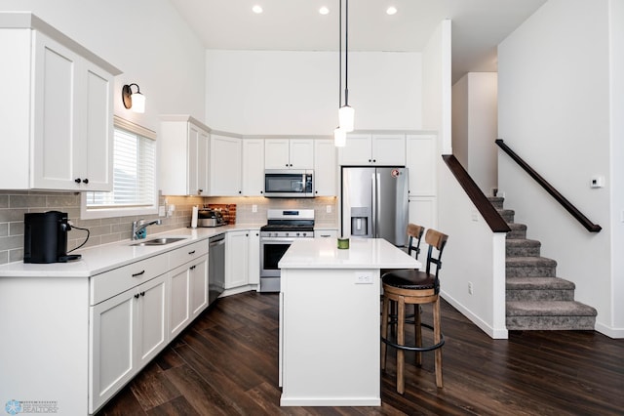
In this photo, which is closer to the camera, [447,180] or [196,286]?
[196,286]

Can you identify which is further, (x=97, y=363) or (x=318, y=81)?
(x=318, y=81)

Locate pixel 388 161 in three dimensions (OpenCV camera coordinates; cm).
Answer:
(113, -68, 414)

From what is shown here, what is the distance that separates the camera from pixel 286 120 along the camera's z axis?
15.5 feet

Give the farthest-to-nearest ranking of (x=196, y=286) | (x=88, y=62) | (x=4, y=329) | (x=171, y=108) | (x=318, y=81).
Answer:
(x=318, y=81), (x=171, y=108), (x=196, y=286), (x=88, y=62), (x=4, y=329)

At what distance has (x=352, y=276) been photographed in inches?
71.3

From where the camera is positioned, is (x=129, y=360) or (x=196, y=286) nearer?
(x=129, y=360)

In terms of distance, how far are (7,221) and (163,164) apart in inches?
70.3

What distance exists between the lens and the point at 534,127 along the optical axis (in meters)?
3.75

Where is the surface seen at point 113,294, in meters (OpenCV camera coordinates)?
(-1.24, 0.54, 1.76)

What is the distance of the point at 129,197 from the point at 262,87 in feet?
9.35

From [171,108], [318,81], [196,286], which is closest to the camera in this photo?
[196,286]

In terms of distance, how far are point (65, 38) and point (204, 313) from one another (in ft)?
8.97

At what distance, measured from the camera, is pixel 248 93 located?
15.5ft

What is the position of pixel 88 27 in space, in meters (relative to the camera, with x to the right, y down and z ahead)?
(-1.81, -1.45, 2.27)

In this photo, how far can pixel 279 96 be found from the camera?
4.74 metres

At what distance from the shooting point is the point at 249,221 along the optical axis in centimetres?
468

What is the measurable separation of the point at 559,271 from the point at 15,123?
4988 mm

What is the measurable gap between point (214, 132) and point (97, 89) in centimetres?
215

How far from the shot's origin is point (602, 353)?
2.43 meters

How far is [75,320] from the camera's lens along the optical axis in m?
1.60

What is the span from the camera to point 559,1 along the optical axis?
11.0 feet

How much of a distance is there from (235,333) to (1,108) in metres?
2.36
